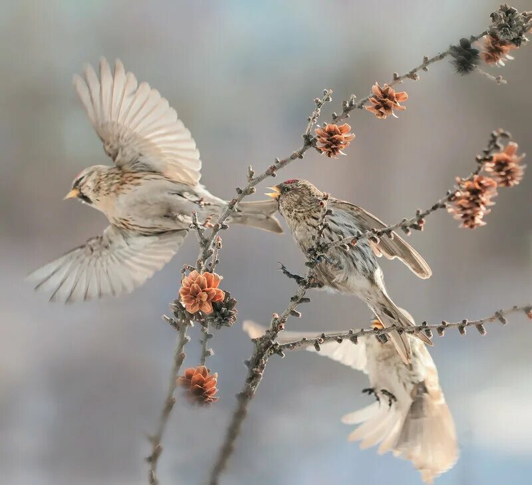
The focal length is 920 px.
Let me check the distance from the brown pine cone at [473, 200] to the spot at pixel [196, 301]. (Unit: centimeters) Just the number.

13.2

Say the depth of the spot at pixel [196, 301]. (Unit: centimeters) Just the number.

42.2

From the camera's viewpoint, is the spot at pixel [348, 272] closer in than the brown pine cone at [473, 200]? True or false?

false

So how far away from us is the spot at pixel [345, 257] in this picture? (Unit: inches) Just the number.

21.2

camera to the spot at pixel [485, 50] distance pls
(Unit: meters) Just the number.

0.442

